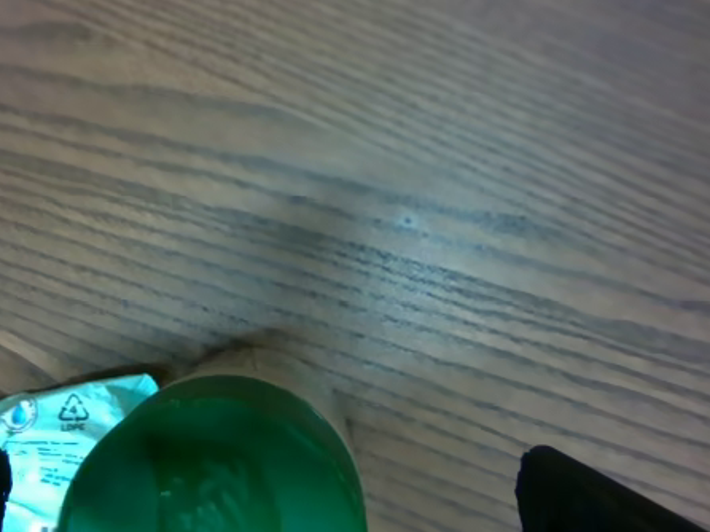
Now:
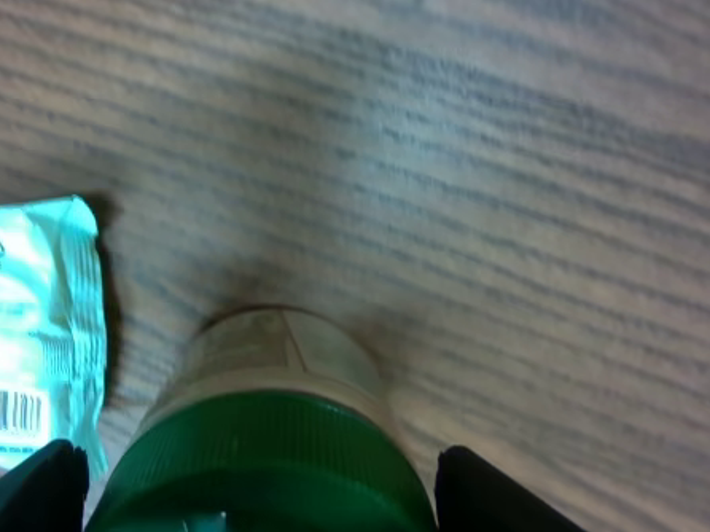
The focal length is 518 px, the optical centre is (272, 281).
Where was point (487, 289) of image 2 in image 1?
[479, 445]
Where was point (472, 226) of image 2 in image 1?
[461, 393]
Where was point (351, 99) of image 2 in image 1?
[359, 294]
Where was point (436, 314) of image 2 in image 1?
[437, 467]
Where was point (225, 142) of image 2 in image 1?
[261, 325]
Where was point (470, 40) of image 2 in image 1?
[449, 250]
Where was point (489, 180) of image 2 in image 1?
[473, 356]
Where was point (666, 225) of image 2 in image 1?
[623, 392]
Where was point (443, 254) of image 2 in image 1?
[439, 415]
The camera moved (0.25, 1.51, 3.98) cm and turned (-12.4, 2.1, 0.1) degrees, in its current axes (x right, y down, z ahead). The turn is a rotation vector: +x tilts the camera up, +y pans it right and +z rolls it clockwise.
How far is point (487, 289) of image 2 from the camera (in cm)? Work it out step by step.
Match in image 1: (479, 445)
Lens distortion: small
Corrected for the turn = (479, 445) rotated by (12.4, -2.1, -0.1) degrees = (449, 326)
Parallax in x = 449 - 487 = -38 px
Pixels from centre = 449 - 272 = 177 px
Depth = (focal length * move right - pixels from centre * move ahead) / parallax = (518 * 0.25 - 177 * 3.98) / (-38) = (129.5 - 704.46) / (-38) = -574.96 / (-38) = 15.1 cm
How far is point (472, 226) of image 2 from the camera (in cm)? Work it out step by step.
Match in image 1: (461, 393)
Lens distortion: small
Corrected for the turn = (461, 393) rotated by (12.4, -2.1, -0.1) degrees = (436, 278)
Parallax in y = 278 - 226 = 52 px
Pixels from centre = 278 - 281 = -3 px
Depth = (focal length * move down - pixels from centre * move ahead) / parallax = (518 * 1.51 - (-3) * 3.98) / 52 = (782.18 - (-11.94)) / 52 = 794.12 / 52 = 15.3 cm
